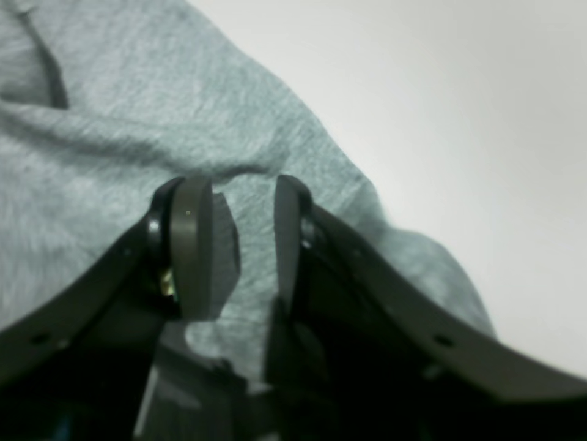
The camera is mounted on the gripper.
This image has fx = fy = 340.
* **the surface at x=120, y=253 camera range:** 0.08 m.
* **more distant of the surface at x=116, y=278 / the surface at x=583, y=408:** The surface at x=116, y=278.
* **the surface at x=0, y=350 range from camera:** 0.05 m.
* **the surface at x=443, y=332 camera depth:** 0.06 m.
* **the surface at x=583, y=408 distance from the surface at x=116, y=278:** 0.08 m.
